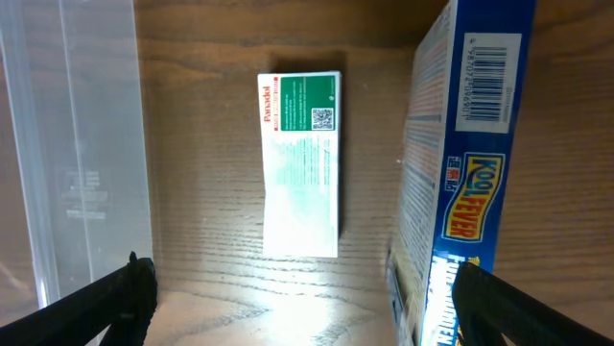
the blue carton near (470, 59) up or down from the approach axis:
up
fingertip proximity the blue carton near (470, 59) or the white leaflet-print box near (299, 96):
blue carton
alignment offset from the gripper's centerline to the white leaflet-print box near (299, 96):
0.3 cm to the left, 3.3 cm up
